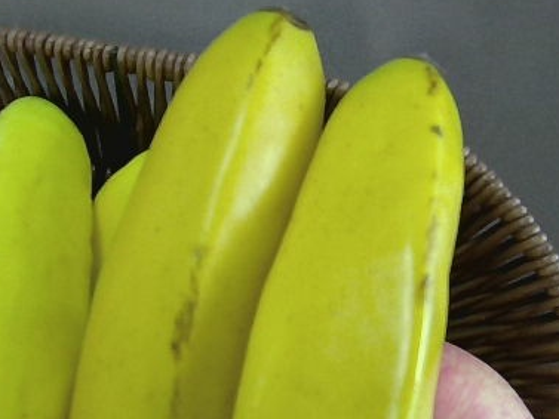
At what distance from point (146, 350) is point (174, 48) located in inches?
5.75

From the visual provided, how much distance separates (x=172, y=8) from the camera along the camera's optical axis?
0.858 feet

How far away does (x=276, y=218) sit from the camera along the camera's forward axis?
0.509 ft

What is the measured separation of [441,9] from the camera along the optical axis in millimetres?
251

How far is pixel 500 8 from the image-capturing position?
0.817ft

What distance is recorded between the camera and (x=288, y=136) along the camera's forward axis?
6.30 inches

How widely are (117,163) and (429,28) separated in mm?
121

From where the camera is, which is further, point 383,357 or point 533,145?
point 533,145

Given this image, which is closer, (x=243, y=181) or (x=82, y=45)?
(x=243, y=181)

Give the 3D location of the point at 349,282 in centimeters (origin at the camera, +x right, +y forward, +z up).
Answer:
(1.3, 12.8, -1.4)

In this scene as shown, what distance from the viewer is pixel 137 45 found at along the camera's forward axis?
0.859 feet

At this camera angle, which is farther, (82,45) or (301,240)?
(82,45)

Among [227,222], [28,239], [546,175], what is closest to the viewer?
[227,222]

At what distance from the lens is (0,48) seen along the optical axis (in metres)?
0.220

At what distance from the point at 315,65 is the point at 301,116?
17mm

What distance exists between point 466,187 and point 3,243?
12.9 cm

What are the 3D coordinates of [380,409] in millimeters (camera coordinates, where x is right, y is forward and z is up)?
(18, 119, -35)

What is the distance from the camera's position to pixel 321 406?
0.121m

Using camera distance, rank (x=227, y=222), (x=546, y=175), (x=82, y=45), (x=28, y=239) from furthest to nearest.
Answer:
(x=546, y=175) → (x=82, y=45) → (x=28, y=239) → (x=227, y=222)

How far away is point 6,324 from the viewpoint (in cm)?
15.9

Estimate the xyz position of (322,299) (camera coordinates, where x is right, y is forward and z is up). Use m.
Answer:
(0.008, 0.129, -0.017)

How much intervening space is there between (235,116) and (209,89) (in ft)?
0.037
